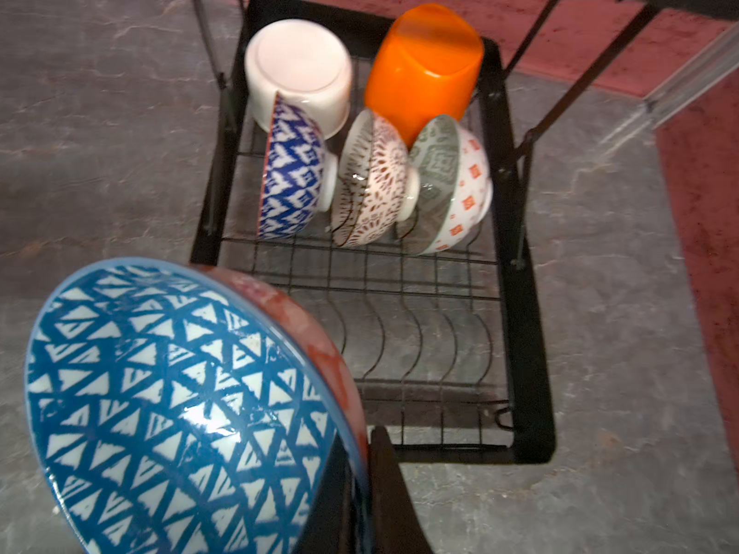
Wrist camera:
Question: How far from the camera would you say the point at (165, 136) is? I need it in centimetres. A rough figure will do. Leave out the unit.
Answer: 33

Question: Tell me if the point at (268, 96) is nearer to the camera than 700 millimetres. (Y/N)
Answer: Y

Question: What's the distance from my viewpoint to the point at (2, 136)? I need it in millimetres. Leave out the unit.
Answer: 292

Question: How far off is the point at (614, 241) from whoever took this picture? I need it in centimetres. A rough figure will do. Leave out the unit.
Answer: 40

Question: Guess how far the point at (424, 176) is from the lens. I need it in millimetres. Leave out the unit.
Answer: 329

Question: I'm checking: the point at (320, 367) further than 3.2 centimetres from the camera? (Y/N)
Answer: Y

